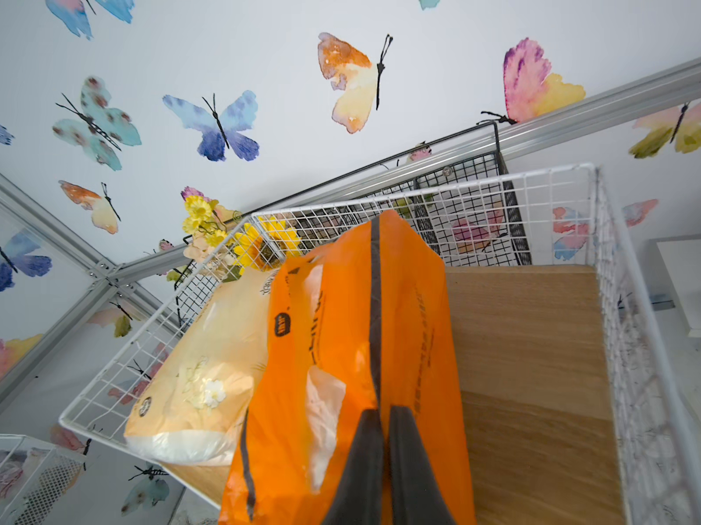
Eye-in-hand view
Find the orange pack. Give the pixel, then the depth in millimeters.
(342, 345), 105 mm
Kindly provide the distance between the wall located at (273, 68) and the spot at (219, 471). In millimeters, please.
414 mm
